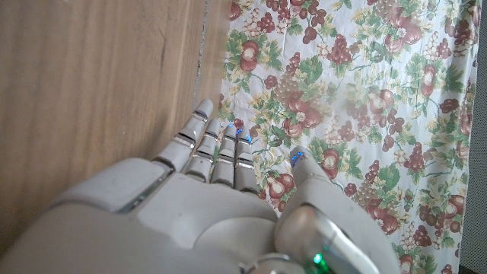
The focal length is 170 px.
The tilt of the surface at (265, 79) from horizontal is 89°.
